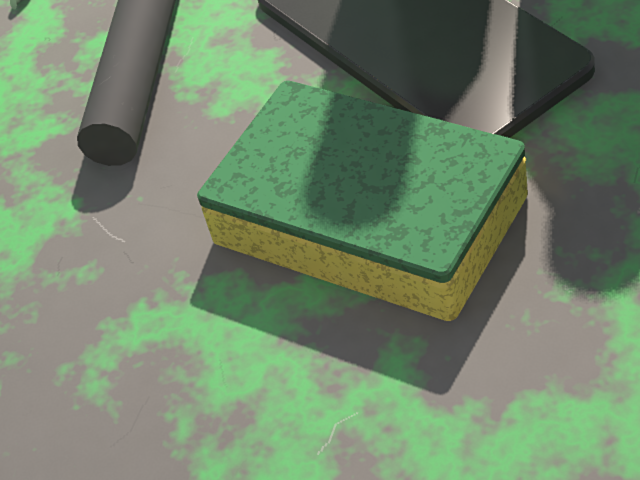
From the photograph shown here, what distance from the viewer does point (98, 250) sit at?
20.95 inches

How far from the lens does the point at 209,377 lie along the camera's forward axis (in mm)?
482

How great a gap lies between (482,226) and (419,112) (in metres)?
0.083

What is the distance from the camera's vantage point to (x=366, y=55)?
569mm

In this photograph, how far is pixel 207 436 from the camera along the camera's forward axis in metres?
0.466

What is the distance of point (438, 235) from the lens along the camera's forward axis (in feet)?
1.542

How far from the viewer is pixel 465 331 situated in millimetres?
477

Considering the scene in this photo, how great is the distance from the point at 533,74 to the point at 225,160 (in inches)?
5.18

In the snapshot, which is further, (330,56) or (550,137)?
(330,56)

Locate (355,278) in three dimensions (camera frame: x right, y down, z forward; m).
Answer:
(0.013, 0.014, 0.488)

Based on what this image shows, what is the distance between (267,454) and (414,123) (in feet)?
0.453

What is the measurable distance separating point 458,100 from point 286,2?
105 millimetres

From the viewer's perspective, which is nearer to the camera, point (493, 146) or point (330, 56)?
point (493, 146)

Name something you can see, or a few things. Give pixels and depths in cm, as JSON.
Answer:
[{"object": "sponge", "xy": [367, 197], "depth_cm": 48.7}]

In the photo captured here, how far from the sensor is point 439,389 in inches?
18.21

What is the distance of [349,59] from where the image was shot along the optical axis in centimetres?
56.9

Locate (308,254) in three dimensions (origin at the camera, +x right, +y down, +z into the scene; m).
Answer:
(-0.004, 0.005, 0.492)

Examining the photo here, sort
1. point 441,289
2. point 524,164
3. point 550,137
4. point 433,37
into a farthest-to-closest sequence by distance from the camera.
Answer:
point 433,37
point 550,137
point 524,164
point 441,289
